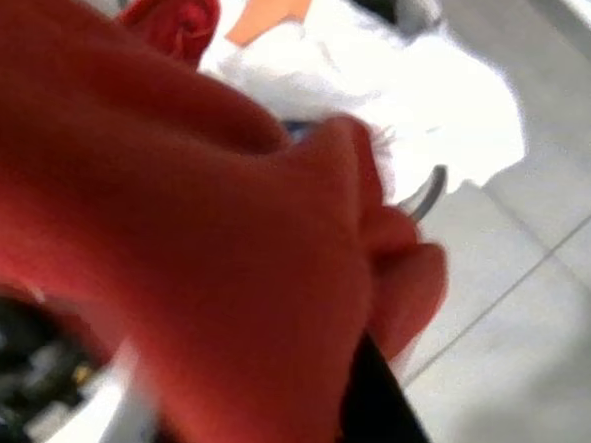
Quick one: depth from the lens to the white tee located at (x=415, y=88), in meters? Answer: Depth: 0.680 m.
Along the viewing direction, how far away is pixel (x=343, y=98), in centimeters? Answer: Pixel (x=343, y=98) sits about 67.4 cm away.
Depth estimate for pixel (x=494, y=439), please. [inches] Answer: Roughly 42.1 in from the viewpoint.
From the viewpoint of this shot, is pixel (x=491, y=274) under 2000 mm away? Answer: yes
